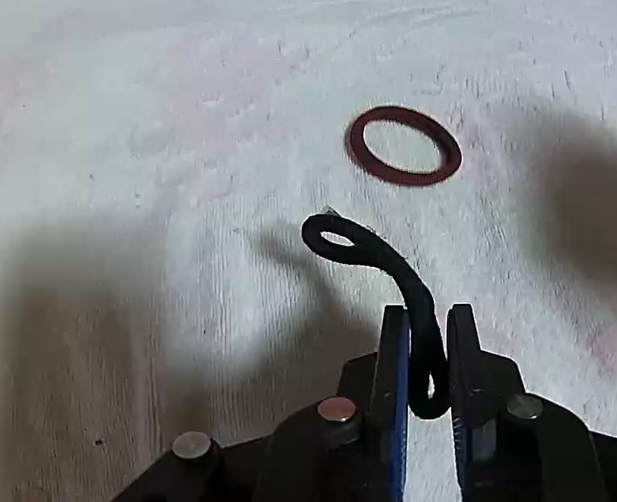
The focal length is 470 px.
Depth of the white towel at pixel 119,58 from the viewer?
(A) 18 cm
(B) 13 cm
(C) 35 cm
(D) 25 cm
D

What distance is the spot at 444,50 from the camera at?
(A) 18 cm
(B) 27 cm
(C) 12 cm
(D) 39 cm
B

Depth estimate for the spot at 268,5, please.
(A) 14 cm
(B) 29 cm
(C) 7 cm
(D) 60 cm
B

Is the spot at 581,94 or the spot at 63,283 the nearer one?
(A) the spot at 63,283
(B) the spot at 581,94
A

